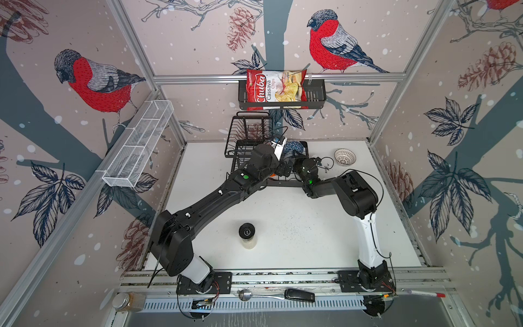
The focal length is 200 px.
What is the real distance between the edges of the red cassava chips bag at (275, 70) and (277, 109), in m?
0.168
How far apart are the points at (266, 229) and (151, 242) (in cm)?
51.7
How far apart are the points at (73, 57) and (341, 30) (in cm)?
96.5
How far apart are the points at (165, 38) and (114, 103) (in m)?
0.353
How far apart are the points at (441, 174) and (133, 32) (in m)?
1.356
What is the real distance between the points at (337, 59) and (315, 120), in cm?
36.1
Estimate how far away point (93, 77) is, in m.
0.664
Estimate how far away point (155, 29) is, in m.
0.811
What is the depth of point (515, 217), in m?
0.545
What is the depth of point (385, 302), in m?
0.705
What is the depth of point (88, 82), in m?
0.647
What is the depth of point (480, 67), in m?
0.624
